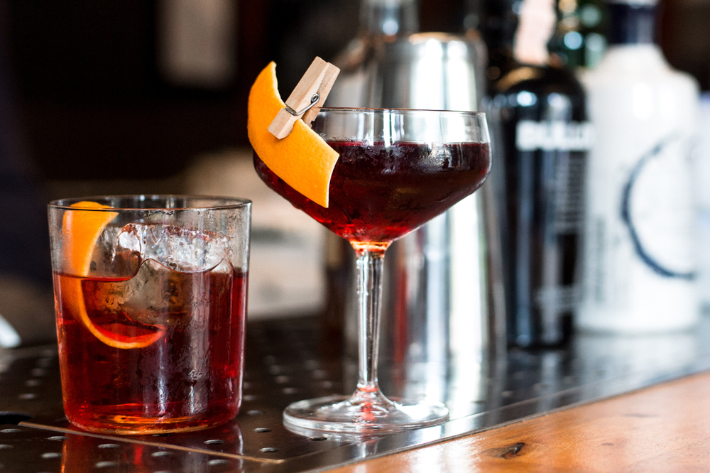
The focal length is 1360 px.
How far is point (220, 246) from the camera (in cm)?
61.2
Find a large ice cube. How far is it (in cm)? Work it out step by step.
Pixel: (170, 247)
Opposite edges: (116, 244), (228, 250)
Apparent span = sqrt((228 - 116)**2 + (250 - 244)**2) = 112 px
Real span ~ 4.9 cm
Depth = focal length * real span / apparent span = 1360 * 4.9 / 112 = 59.5 cm
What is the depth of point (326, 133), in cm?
61.4
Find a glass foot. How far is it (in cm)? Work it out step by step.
Pixel: (363, 415)
Opposite edges: (283, 415), (448, 415)
Apparent span = 448 - 283 = 165 px
Real span ~ 7.7 cm
Depth = focal length * real span / apparent span = 1360 * 7.7 / 165 = 63.5 cm
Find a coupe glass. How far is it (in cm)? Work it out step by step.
Pixel: (376, 216)
Opposite edges: (351, 432), (405, 111)
Apparent span = sqrt((405 - 351)**2 + (432 - 111)**2) = 326 px
Real span ~ 14.9 cm
Depth = focal length * real span / apparent span = 1360 * 14.9 / 326 = 62.2 cm
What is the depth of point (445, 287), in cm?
79.2
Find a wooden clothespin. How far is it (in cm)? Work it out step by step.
Pixel: (305, 97)
Opposite edges: (275, 136), (331, 64)
Apparent span = sqrt((331 - 275)**2 + (136 - 64)**2) = 91 px
Real span ~ 4.1 cm
Depth = focal length * real span / apparent span = 1360 * 4.1 / 91 = 61.3 cm
